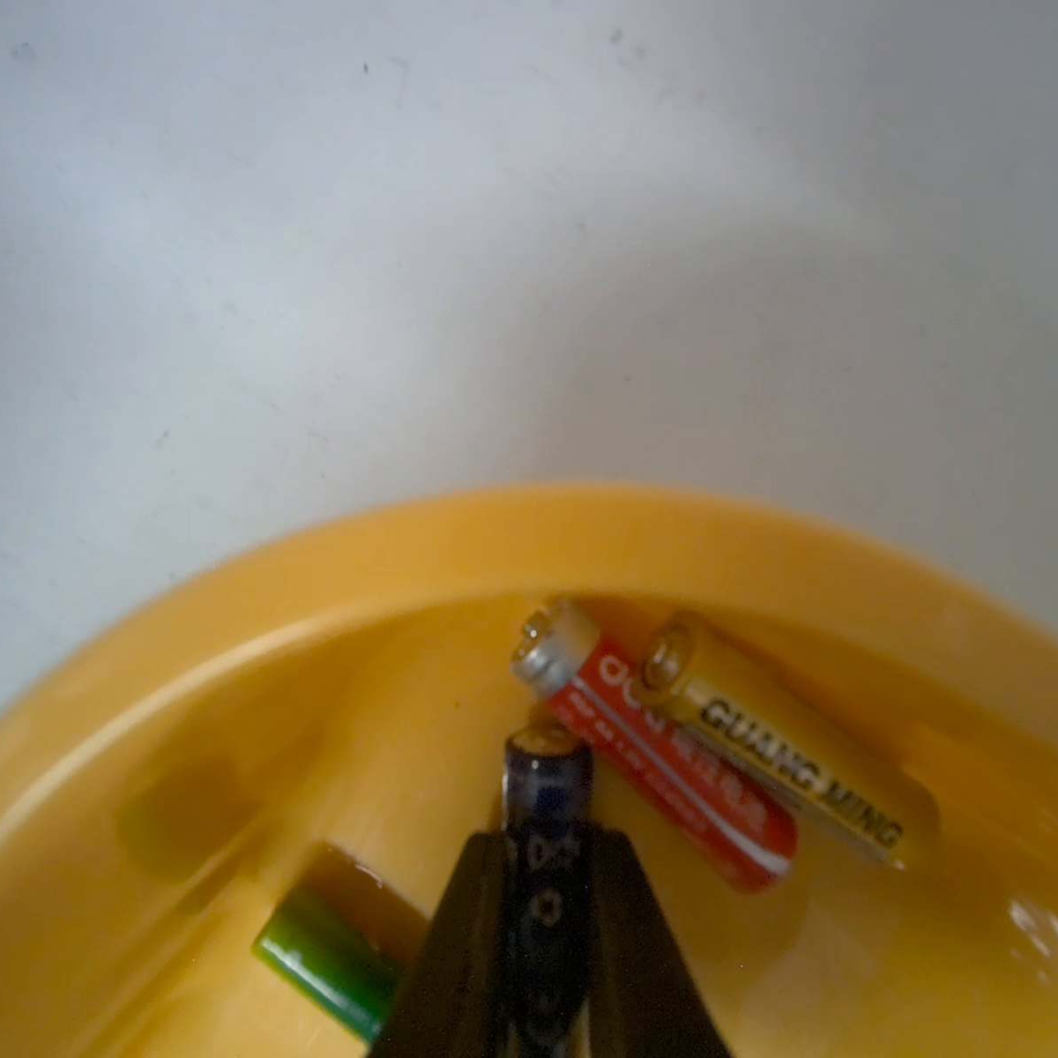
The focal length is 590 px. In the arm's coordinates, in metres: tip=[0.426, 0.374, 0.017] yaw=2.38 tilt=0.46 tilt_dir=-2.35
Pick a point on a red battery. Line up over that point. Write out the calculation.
Red battery: pixel (662, 770)
Spot straight below the gripper: (538, 864)
Offset right in the picture ≈ 0.017 m
Offset up in the picture ≈ 0.019 m
Picture right, in the arm's axes = (cos(yaw), sin(yaw)) = (cos(2.38), sin(2.38)) = (-0.724, 0.690)
Picture up, in the arm's axes = (-sin(yaw), cos(yaw)) = (-0.690, -0.724)
Move = offset right × picture right + offset up × picture up = 0.017 × (-0.724, 0.690) + 0.019 × (-0.690, -0.724) = (-0.025, -0.002) m
Goal = tip + move = (0.426, 0.374) + (-0.025, -0.002) = (0.401, 0.372) m
Length of the move = √((-0.025)² + (-0.002)²) = 0.025 m
Already lined up (within 0.02 m)? 0.025 ≥ 0.02, so no
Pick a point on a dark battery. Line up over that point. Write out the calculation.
Dark battery: pixel (547, 770)
Spot straight below the gripper: (538, 864)
Offset right in the picture ≈ 0.002 m
Offset up in the picture ≈ 0.020 m
Picture right, in the arm's axes = (cos(yaw), sin(yaw)) = (cos(2.38), sin(2.38)) = (-0.724, 0.690)
Picture up, in the arm's axes = (-sin(yaw), cos(yaw)) = (-0.690, -0.724)
Move = offset right × picture right + offset up × picture up = 0.002 × (-0.724, 0.690) + 0.020 × (-0.690, -0.724) = (-0.015, -0.013) m
Goal = tip + move = (0.426, 0.374) + (-0.015, -0.013) = (0.411, 0.361) m
Length of the move = √((-0.015)² + (-0.013)²) = 0.01985 m
Already lined up (within 0.02 m)? 0.01985 < 0.02, so yes
